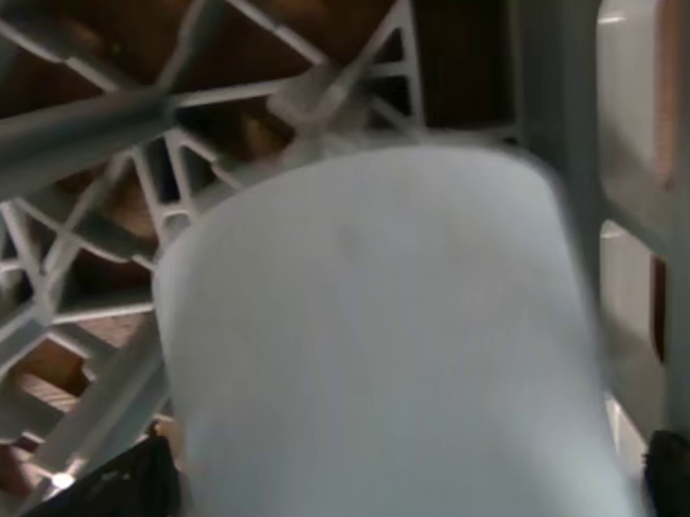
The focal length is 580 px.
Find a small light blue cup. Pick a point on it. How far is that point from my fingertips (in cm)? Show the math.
Where the fingertips would meet: at (410, 465), depth ≈ 9.5 cm
Small light blue cup: at (382, 350), depth ≈ 7.0 cm
Ahead = object depth - fingertip depth = 7.0 - 9.5 = -2.5 cm
Right of the fingertips ≈ -0.3 cm
Down from the fingertips ≈ -2.3 cm
Distance = sqrt(ahead^2 + right^2 + down^2) = sqrt((-2.5)^2 + (-0.3)^2 + (-2.3)^2) = 3.4 cm
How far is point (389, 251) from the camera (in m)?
0.074
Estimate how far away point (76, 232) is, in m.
0.158
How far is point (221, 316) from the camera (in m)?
0.073
